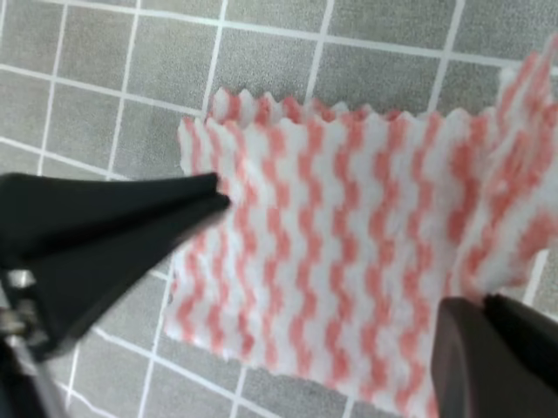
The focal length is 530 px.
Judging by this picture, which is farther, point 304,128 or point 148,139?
point 148,139

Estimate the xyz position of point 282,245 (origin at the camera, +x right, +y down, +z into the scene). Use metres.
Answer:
(0.005, 0.008, 0.211)

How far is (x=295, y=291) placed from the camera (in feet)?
0.69

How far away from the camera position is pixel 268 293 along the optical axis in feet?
0.70

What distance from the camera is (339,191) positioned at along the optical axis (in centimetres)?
20.0

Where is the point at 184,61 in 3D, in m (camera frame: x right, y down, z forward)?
(-0.037, -0.071, 0.233)

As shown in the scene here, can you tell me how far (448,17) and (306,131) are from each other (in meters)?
0.06

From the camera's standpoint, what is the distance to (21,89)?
0.28m

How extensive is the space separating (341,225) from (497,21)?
86 mm

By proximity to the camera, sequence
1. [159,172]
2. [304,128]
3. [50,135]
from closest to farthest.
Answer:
1. [304,128]
2. [159,172]
3. [50,135]

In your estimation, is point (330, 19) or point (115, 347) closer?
point (330, 19)

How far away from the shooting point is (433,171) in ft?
0.61

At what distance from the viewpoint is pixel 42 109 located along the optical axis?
0.28m

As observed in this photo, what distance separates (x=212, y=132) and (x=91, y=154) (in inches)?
2.91

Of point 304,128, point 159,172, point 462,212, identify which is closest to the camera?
point 462,212

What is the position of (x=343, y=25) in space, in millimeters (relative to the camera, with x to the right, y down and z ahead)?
(27, -74, 198)

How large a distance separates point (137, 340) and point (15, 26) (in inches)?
6.96

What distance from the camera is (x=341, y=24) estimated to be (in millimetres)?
198

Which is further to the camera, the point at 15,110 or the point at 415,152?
the point at 15,110

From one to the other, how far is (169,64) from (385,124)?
0.339ft

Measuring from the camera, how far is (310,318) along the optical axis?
20.6 centimetres

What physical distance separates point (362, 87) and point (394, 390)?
112 mm

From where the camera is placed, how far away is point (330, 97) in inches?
7.96
